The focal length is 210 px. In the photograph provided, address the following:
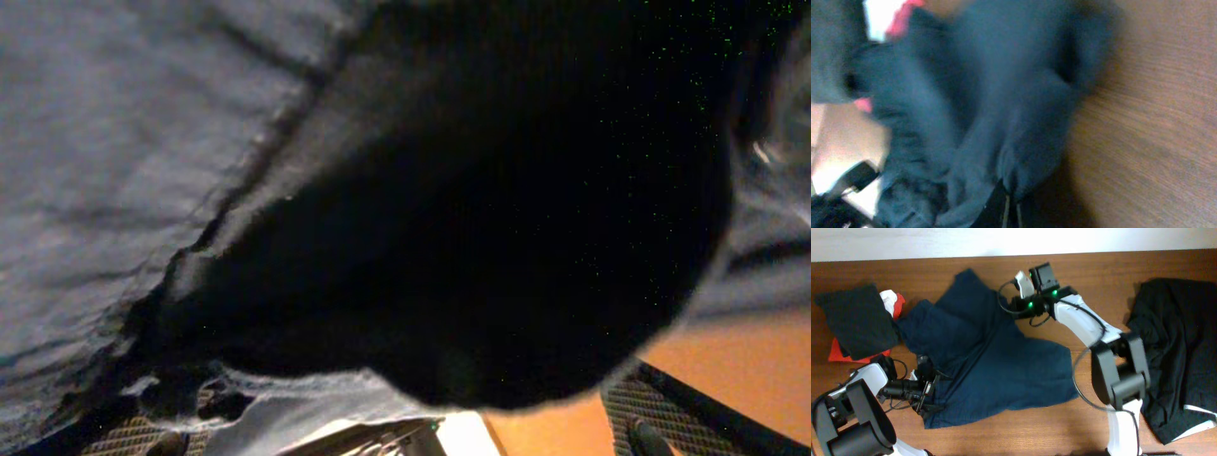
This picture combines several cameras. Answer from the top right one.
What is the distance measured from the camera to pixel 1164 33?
0.472ft

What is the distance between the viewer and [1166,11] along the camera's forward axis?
145 millimetres

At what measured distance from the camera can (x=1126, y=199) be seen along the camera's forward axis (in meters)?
0.148

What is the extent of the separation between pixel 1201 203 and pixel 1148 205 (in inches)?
1.08

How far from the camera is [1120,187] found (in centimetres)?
15.1

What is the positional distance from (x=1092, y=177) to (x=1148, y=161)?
41 mm

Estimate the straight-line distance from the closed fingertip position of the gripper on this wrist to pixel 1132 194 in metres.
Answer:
0.103

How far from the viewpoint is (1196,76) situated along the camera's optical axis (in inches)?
5.17

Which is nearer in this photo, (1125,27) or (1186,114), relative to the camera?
(1186,114)

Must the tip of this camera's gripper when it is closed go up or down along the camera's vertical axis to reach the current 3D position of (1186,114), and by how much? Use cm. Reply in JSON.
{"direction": "up", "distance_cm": 3.4}

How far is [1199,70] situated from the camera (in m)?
0.131

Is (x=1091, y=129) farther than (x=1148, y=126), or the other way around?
(x=1091, y=129)

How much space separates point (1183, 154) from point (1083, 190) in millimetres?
73

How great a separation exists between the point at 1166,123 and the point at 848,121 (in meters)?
0.646

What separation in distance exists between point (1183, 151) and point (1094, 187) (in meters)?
0.065

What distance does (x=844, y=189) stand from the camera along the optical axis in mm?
315

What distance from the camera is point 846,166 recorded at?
0.488 meters

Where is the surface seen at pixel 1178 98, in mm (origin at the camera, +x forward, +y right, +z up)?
(136, 111, 10)

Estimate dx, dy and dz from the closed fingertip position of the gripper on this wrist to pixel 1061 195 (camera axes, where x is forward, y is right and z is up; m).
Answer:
(0.081, 0.042, -0.036)

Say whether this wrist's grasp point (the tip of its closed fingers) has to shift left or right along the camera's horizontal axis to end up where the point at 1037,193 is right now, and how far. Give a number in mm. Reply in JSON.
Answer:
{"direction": "right", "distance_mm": 23}

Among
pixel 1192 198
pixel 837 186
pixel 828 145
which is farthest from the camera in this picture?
pixel 828 145

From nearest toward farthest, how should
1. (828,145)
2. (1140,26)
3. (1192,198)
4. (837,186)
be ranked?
(1192,198)
(1140,26)
(837,186)
(828,145)

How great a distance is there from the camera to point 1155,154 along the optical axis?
14.0 centimetres

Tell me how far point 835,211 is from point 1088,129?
334 mm

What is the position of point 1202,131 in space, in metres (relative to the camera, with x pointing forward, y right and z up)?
(0.127, 0.119, -0.011)

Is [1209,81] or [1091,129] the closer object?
[1209,81]

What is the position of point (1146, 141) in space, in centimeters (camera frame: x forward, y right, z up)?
(14.4, 9.5, -2.0)
